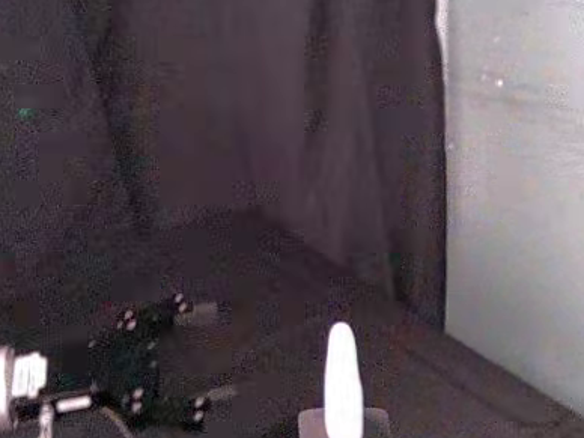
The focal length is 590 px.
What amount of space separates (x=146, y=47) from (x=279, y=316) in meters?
0.40

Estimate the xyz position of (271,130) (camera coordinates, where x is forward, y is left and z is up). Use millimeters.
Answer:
(900, 30, 135)

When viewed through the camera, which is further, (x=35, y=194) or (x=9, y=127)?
(x=35, y=194)

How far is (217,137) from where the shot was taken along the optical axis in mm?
884

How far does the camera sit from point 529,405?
1.676 ft

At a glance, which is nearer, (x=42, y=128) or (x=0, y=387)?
(x=0, y=387)

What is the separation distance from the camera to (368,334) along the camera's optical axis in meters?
0.63

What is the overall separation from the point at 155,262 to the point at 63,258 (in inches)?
5.55

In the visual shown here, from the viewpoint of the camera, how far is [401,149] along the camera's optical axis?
0.91m

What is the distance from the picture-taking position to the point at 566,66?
71.9 cm

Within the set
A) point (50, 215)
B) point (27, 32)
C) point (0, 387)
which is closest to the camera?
point (0, 387)

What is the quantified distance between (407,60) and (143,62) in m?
0.37

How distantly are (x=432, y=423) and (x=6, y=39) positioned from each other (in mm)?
640

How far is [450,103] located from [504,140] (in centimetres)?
10.9

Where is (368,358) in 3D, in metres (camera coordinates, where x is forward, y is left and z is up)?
(0.592, -0.076, -0.139)

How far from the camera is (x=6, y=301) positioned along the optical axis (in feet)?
2.55

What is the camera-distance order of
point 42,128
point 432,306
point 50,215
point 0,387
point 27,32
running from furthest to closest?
1. point 432,306
2. point 50,215
3. point 42,128
4. point 27,32
5. point 0,387

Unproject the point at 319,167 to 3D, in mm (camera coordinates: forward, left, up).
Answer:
(934, -44, 81)

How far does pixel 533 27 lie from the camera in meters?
0.74

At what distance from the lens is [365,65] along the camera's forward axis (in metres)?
0.87

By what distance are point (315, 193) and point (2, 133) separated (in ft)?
1.50

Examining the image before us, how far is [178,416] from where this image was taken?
0.41m

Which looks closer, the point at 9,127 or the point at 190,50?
the point at 9,127
